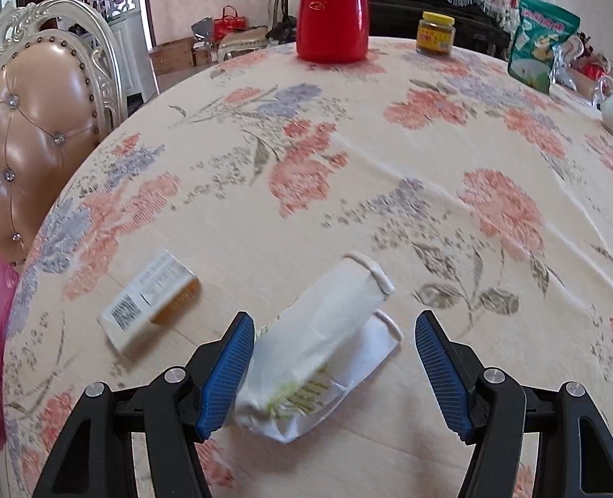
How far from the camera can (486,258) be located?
0.181m

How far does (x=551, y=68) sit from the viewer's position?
1.336 ft

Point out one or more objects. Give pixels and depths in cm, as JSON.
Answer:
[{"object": "yellow-lidded jar", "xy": [436, 33], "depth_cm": 48.0}, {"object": "crushed paper cup", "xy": [328, 335], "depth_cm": 10.4}, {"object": "round table", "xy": [429, 129], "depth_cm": 29.4}, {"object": "green pouch", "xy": [539, 42], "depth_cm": 38.4}, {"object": "red flask", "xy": [333, 8], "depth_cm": 37.5}]

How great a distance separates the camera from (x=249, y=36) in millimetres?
2104

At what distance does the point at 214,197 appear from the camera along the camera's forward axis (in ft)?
0.758

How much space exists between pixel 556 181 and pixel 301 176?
288mm

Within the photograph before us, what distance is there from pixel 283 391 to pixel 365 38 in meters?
0.560

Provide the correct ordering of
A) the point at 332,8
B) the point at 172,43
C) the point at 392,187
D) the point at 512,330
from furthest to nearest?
1. the point at 172,43
2. the point at 332,8
3. the point at 392,187
4. the point at 512,330

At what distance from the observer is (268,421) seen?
9.5 cm

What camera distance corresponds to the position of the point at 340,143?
0.274 meters

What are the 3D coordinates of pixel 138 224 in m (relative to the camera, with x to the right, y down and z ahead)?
(-0.139, -0.019, 0.215)

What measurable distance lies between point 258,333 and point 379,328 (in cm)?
6.5

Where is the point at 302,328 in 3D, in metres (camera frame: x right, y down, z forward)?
(-0.002, 0.029, 0.107)

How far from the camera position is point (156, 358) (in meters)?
0.147

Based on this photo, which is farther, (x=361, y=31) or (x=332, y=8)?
(x=361, y=31)

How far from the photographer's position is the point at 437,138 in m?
0.282

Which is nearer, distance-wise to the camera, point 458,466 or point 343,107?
point 458,466

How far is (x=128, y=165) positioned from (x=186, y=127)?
0.281 ft
